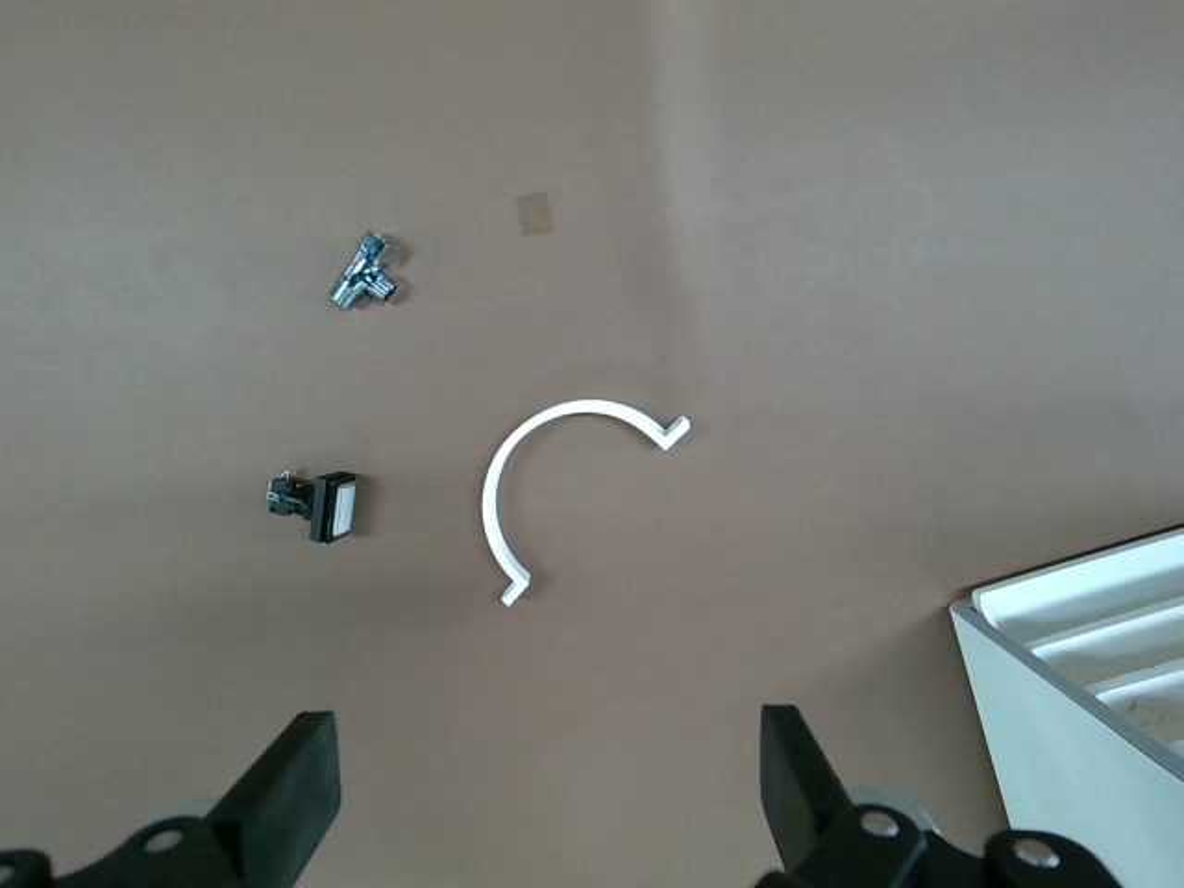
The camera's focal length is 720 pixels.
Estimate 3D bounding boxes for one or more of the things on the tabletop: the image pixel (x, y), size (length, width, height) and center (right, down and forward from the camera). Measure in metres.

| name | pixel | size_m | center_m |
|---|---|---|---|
| black electrical connector | [326, 502] | [0.064, 0.049, 0.029] | [-0.214, 0.045, 0.546] |
| white curved plastic part | [665, 437] | [0.196, 0.091, 0.017] | [-0.026, 0.024, 0.548] |

